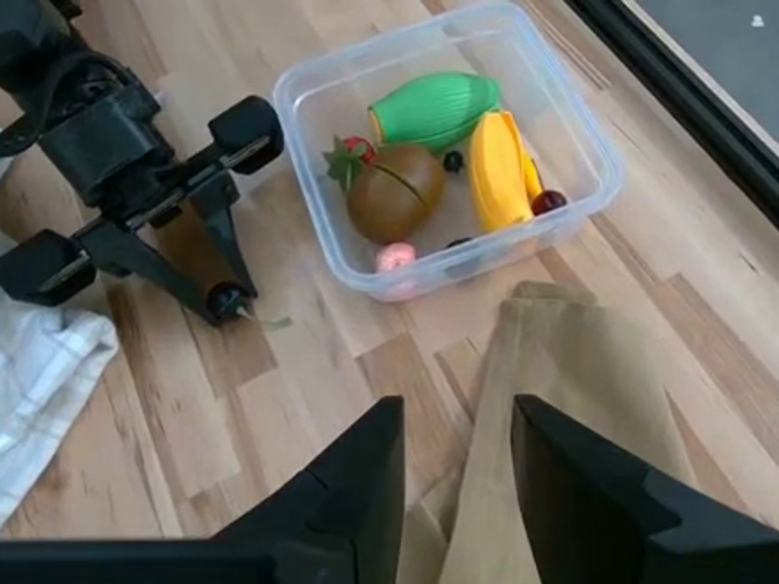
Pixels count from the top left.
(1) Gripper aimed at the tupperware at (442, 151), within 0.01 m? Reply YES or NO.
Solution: NO.
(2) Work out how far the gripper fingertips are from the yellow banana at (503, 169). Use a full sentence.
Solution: The gap from the gripper tips to the yellow banana at (503, 169) is around 0.274 m.
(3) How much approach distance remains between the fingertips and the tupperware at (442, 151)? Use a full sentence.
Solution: The along-axis distance from the fingertips to the tupperware at (442, 151) works out to 0.312 m.
